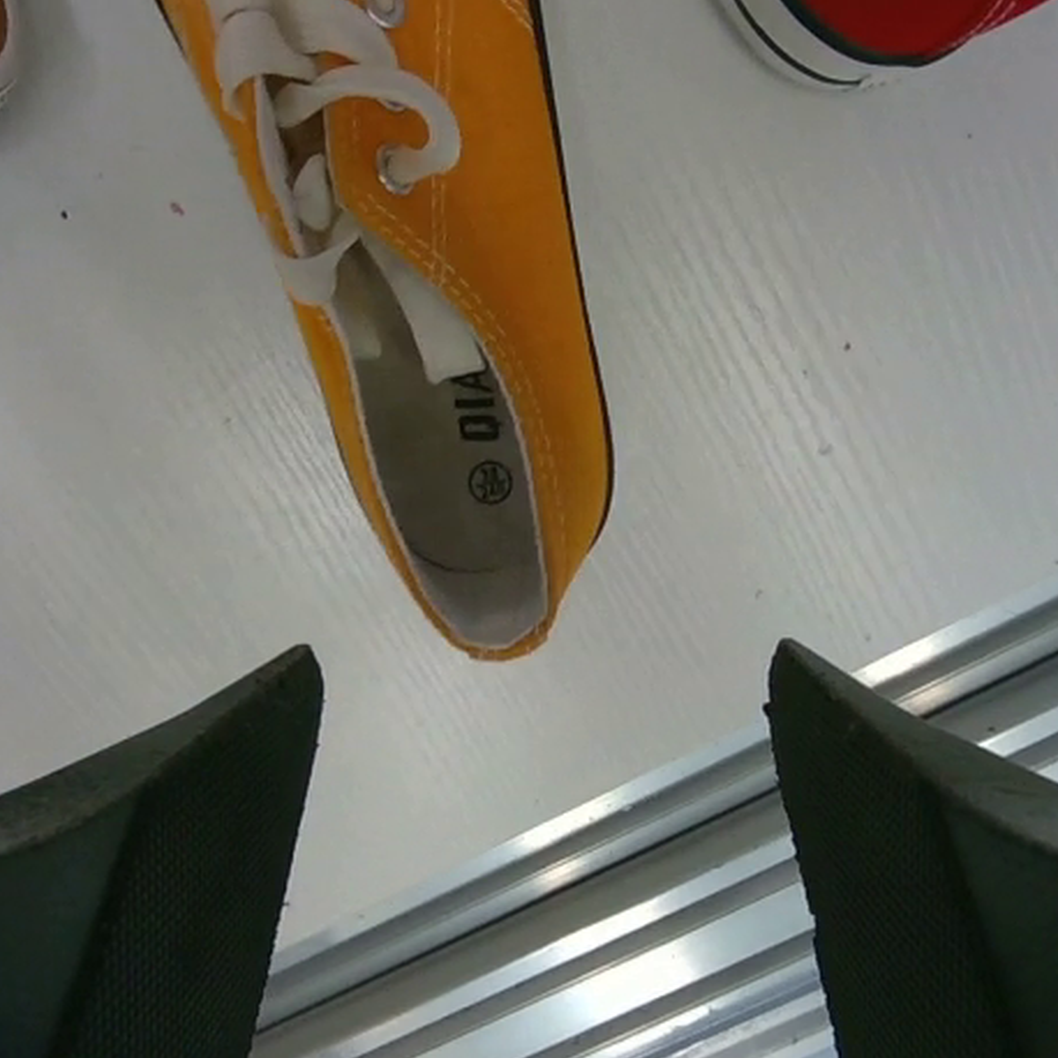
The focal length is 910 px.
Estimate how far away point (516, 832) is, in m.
0.287
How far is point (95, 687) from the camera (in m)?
0.266
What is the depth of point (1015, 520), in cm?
26.2
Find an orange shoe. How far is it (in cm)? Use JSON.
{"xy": [386, 116], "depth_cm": 17.0}
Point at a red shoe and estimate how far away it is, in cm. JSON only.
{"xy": [828, 38], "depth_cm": 19.6}
